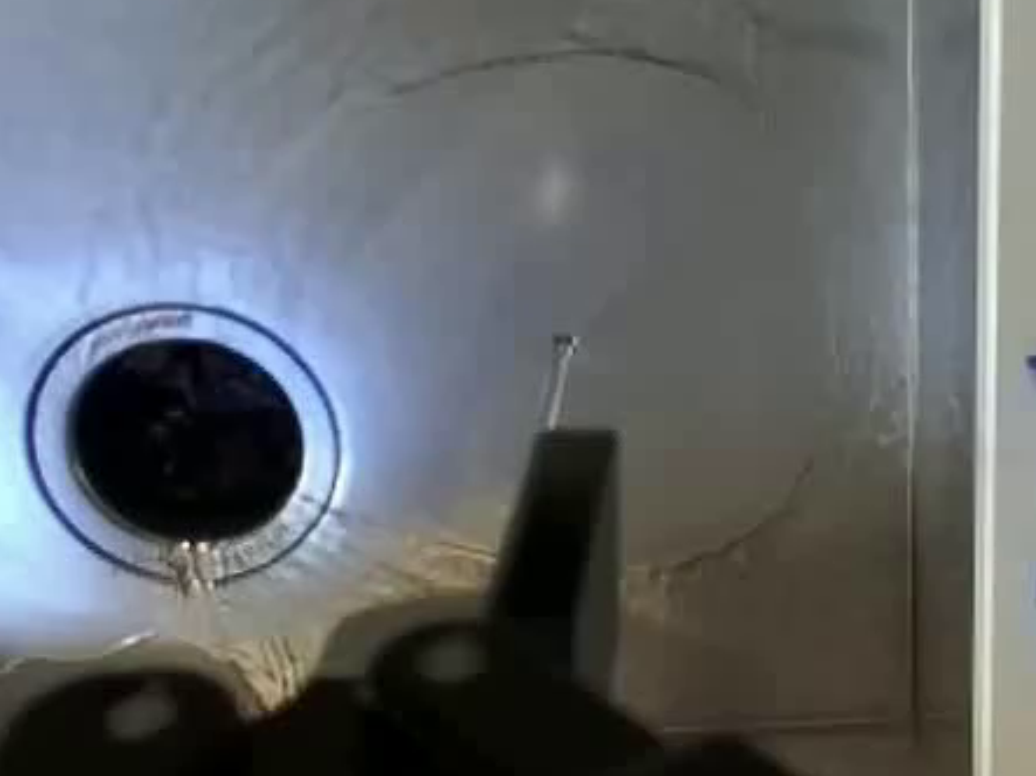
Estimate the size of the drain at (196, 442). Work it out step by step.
Physical span ≈ 11.6 cm
Edge pixels: (29, 442), (337, 442)
Span in pixels = 337 - 29 = 308 px
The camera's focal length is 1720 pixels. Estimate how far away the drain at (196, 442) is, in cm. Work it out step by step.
Distance from the camera = focal length * physical span / span in pixels = 1720 * 11.6 / 308 = 64.8 cm
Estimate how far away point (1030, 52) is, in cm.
45.0
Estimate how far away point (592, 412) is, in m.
0.660
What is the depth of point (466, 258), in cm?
63.6
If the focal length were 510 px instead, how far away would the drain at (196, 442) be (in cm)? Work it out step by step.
Distance from the camera = focal length * physical span / span in pixels = 510 * 11.6 / 308 = 19.2 cm
